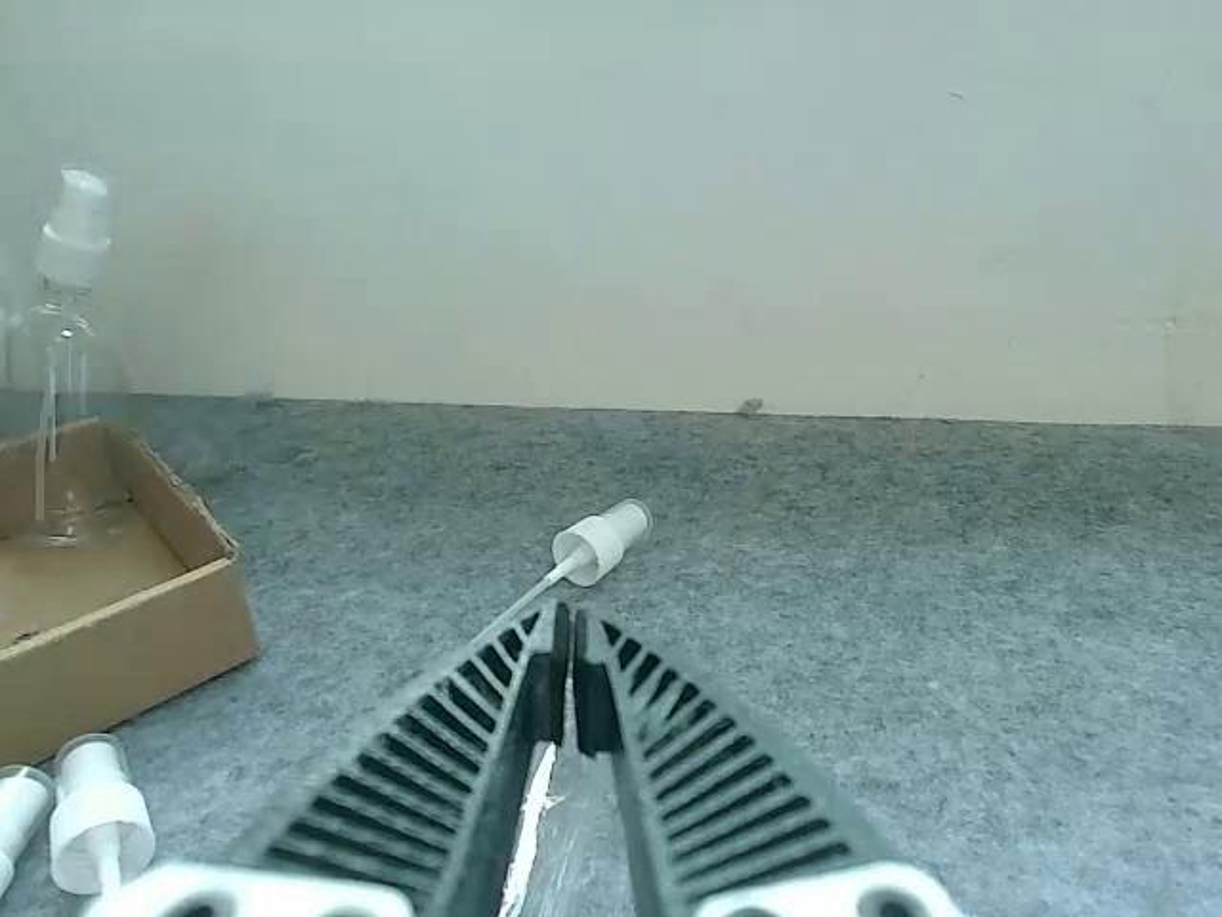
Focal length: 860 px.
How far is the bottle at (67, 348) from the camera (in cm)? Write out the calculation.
True span ≈ 15.0 cm
Opposite edges: (67, 170), (67, 543)
Apparent span = 543 - 170 = 373 px
Depth = focal length * true span / apparent span = 860 * 15.0 / 373 = 34.6 cm
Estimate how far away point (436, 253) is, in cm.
42.6
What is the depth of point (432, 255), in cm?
42.7
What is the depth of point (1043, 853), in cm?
22.6
